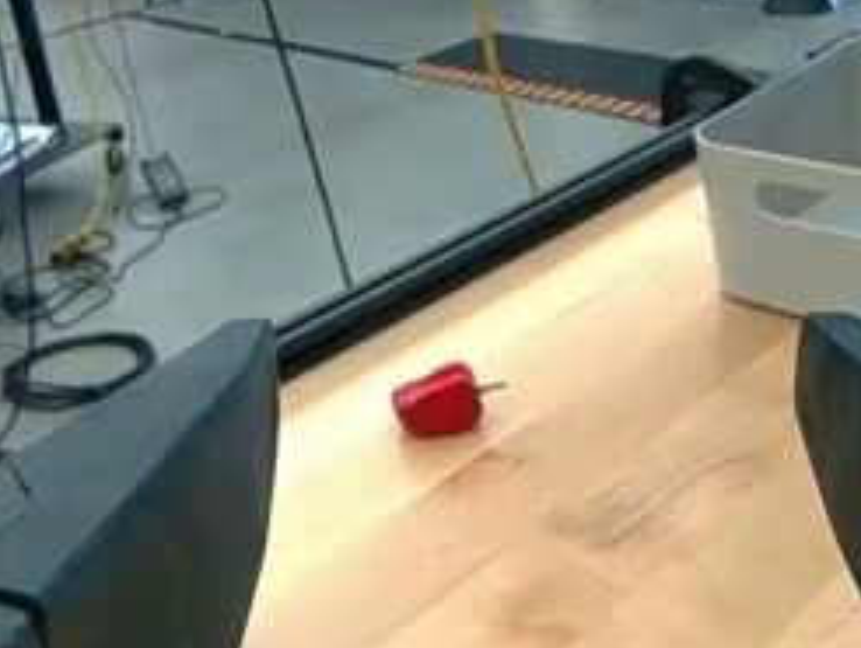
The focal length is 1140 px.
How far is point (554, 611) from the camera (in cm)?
37.8
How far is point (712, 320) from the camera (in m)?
0.54
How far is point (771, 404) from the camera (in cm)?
47.0
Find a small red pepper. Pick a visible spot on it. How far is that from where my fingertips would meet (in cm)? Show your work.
Where the fingertips would meet: at (531, 375), depth ≈ 11.0 cm
Small red pepper: at (442, 397), depth ≈ 47.8 cm
Forward = object depth - fingertip depth = 47.8 - 11.0 = 36.8 cm
Right of the fingertips ≈ -0.3 cm
Down from the fingertips ≈ 7.4 cm
Distance = sqrt(forward^2 + right^2 + down^2) = sqrt(36.8^2 + (-0.3)^2 + 7.4^2) = 37.5 cm
